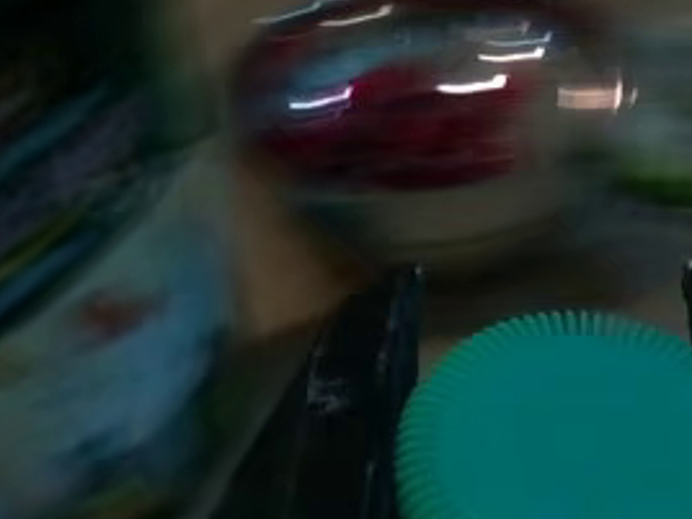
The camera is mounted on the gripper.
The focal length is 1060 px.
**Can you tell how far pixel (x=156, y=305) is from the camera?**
About 31.6 centimeters

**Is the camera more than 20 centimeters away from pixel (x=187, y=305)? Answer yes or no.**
Yes

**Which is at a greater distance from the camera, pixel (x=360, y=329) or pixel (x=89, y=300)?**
Pixel (x=89, y=300)

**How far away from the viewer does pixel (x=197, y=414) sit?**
About 34.4 centimeters

